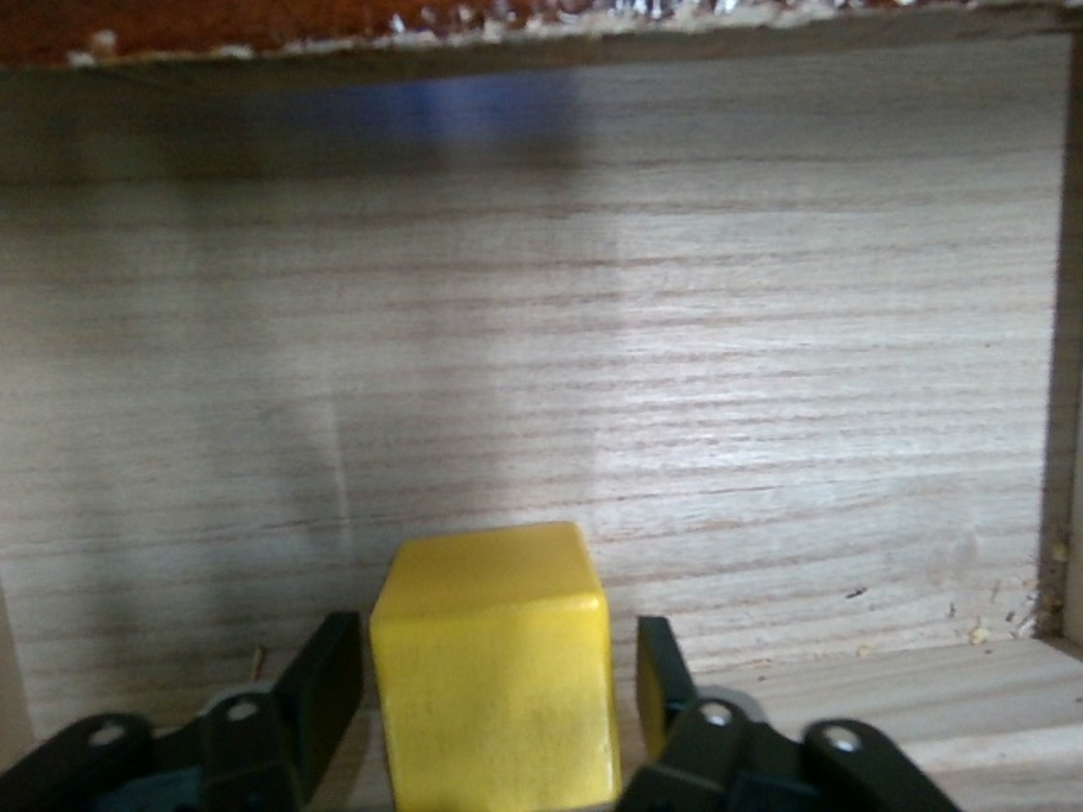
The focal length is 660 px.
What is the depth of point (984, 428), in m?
0.188
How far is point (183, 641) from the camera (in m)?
0.180
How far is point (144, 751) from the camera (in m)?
0.104
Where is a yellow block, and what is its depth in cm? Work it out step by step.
Position in the image: (491, 621)
Endpoints: (379, 688), (609, 659)
Span in pixels = sqrt((609 - 379)**2 + (688 - 659)**2) = 232 px
Real span ~ 4.7 cm
Distance = focal length * real span / span in pixels = 660 * 4.7 / 232 = 13.4 cm
